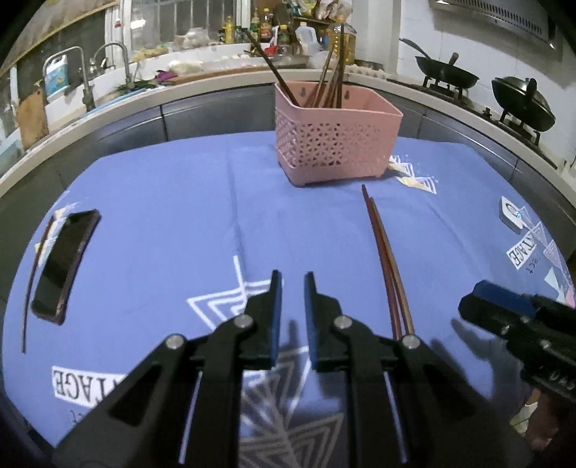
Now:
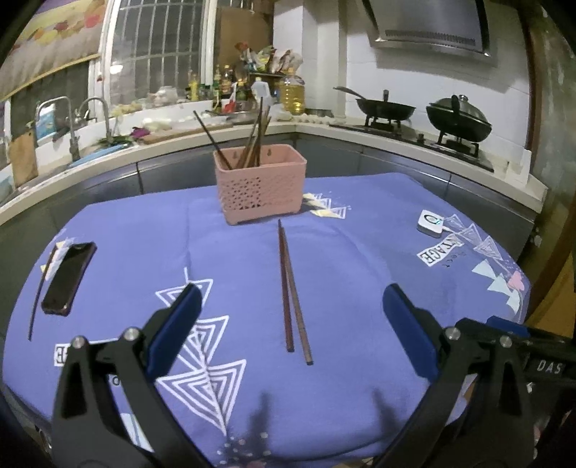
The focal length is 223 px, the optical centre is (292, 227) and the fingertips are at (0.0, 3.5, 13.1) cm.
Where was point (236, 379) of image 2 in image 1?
[328, 443]
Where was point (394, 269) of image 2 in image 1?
[494, 271]
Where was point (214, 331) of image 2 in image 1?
[293, 373]
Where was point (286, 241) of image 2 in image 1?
[380, 219]
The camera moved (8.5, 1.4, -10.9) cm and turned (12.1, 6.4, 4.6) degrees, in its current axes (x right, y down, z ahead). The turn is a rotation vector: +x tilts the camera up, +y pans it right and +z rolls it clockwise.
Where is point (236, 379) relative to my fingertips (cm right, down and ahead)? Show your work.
In image 1: (328, 443)
Lens distortion: too large to triangulate
Estimated depth ≈ 17.6 cm
Right of the camera ≈ -5.5 cm
Down from the camera ≈ 15.0 cm
From the fingertips = (right, down, depth) - fingertips = (-5.5, 15.0, 17.6) - (0.0, 3.5, 13.1) = (-5.5, 11.5, 4.5) cm
Is that point where the fingertips would close? no
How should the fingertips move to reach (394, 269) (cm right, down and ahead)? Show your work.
In image 1: (494, 271)
Lens distortion: too large to triangulate
Estimated depth ≈ 31.8 cm
Right of the camera ≈ 16.0 cm
Down from the camera ≈ 6.6 cm
From the fingertips = (right, down, depth) - fingertips = (16.0, 6.6, 31.8) - (0.0, 3.5, 13.1) = (16.0, 3.1, 18.7) cm
Is that point where the fingertips would close? no
